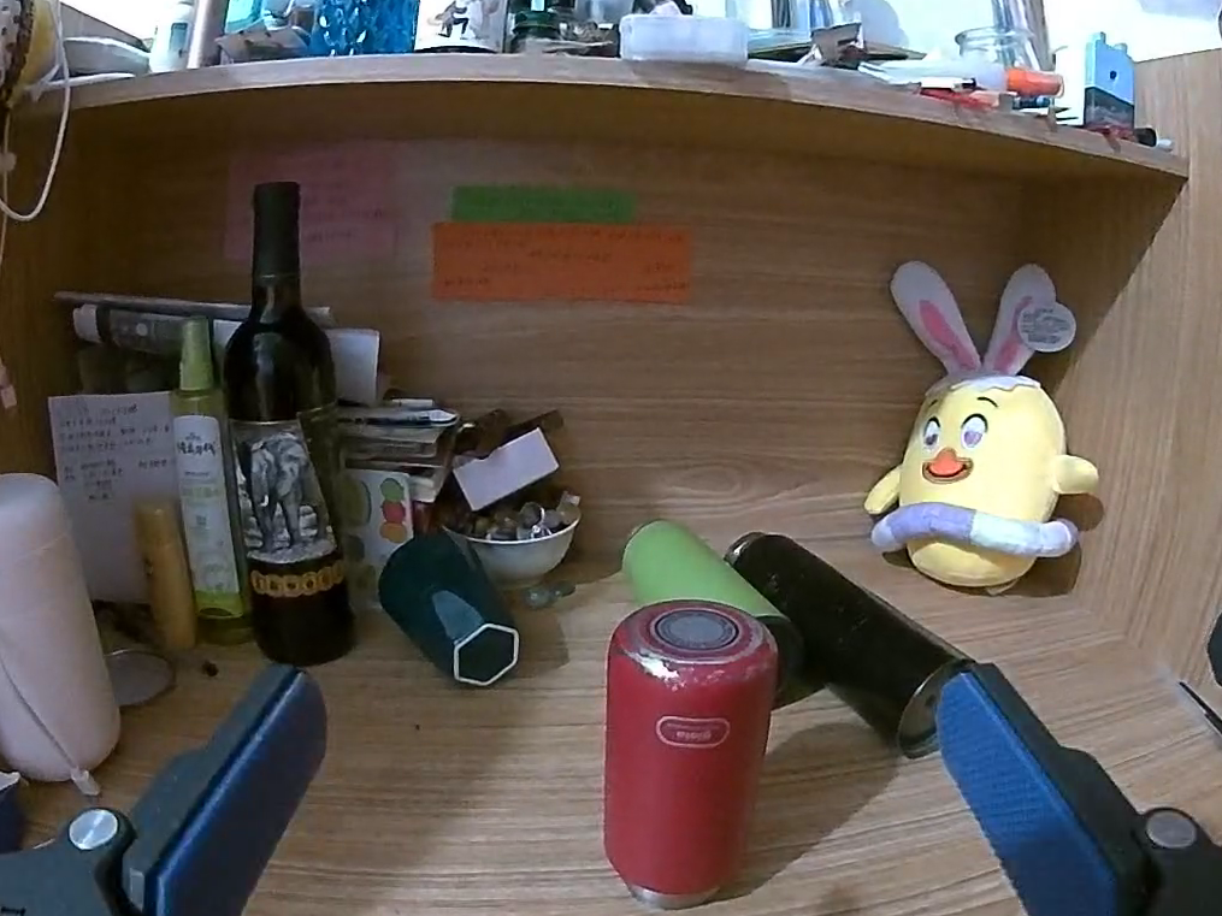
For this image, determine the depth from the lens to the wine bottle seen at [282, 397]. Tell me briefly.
Its depth is about 39.1 centimeters.
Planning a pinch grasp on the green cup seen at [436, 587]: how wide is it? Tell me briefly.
I'd say 6.1 centimeters.
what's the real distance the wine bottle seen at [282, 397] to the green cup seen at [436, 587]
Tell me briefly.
roughly 14.7 centimeters
